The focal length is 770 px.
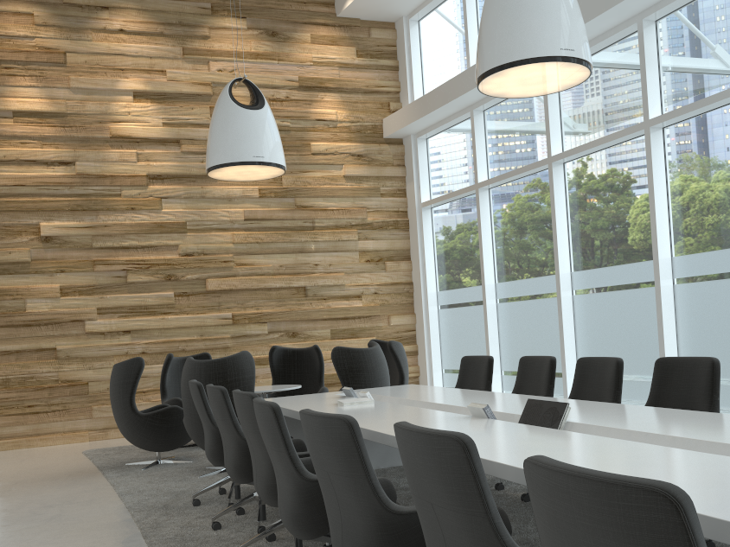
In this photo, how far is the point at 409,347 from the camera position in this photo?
12.1m

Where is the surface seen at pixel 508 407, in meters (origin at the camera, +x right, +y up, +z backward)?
(0.87, -0.81, -4.60)

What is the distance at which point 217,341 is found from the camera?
11120 millimetres

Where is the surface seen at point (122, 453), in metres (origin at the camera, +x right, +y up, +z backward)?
(-2.87, -2.13, -8.98)

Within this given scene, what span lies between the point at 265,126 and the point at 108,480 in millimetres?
3965

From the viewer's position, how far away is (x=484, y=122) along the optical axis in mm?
10830

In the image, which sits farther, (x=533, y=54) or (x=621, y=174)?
(x=621, y=174)

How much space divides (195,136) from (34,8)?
266cm

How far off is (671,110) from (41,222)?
315 inches

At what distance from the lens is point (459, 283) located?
451 inches

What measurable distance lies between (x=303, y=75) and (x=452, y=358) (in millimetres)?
4879

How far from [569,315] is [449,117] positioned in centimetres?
371

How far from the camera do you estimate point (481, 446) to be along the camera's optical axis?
3.21 meters

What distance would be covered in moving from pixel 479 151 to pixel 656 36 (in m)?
3.21

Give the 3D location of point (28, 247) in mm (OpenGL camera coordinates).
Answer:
(-4525, 342, -10456)

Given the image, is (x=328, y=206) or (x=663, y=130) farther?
(x=328, y=206)

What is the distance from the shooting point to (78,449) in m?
9.66

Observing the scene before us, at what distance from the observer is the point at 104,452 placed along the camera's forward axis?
9.15 m

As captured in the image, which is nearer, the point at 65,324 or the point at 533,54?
the point at 533,54

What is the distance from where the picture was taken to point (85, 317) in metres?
10.6

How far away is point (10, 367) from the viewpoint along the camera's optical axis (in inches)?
402

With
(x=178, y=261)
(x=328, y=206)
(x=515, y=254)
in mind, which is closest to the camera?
(x=515, y=254)

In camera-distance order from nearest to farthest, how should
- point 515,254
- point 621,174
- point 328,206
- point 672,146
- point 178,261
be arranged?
1. point 672,146
2. point 621,174
3. point 515,254
4. point 178,261
5. point 328,206
